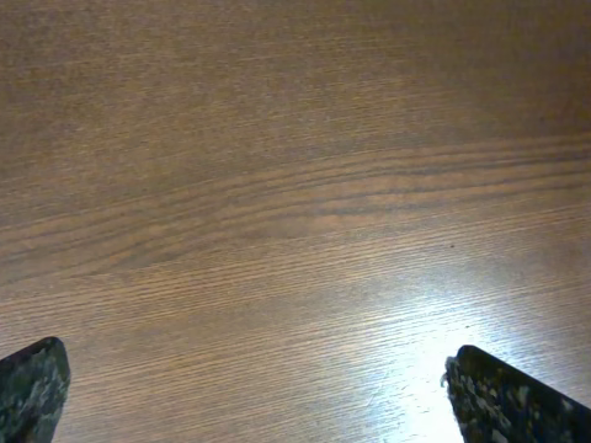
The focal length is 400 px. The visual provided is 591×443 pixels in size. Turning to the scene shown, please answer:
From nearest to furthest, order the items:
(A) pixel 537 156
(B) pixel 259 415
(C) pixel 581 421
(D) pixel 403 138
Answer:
(C) pixel 581 421, (B) pixel 259 415, (D) pixel 403 138, (A) pixel 537 156

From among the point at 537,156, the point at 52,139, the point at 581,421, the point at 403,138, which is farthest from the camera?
the point at 537,156

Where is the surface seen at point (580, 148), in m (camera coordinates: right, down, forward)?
(0.196, -0.051, 0.288)

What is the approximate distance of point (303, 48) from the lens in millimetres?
242

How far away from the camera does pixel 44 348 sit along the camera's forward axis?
81mm

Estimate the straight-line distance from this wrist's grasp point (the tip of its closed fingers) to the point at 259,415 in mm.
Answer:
163

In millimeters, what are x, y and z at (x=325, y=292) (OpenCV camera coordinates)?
(18, 43, 245)

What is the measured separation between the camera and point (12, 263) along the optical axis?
0.667 feet

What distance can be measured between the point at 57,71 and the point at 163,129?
0.064m

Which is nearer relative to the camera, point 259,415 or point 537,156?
point 259,415

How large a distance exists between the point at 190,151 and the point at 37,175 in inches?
3.27

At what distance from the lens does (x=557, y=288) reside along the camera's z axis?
28.4 centimetres

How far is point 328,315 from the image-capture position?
245 millimetres

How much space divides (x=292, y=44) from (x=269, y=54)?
1.6 cm

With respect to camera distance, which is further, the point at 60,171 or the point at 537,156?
the point at 537,156

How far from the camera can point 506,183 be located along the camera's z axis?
0.274 m

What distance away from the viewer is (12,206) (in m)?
0.203

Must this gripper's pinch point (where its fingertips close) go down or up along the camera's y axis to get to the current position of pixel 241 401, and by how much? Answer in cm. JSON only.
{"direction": "down", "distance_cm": 7.2}

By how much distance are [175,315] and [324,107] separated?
0.151 meters

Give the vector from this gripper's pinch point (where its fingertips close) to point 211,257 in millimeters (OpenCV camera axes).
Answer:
(-41, -13, 134)

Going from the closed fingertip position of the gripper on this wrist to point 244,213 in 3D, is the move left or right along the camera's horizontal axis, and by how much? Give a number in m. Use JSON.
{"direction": "left", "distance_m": 0.023}

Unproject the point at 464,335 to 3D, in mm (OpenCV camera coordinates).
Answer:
(110, 74, 267)

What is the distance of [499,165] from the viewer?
27.3 cm

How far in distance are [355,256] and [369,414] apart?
9.9 centimetres

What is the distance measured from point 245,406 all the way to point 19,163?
0.613 feet

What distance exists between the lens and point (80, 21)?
212 millimetres

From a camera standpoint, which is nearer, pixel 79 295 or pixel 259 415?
pixel 79 295
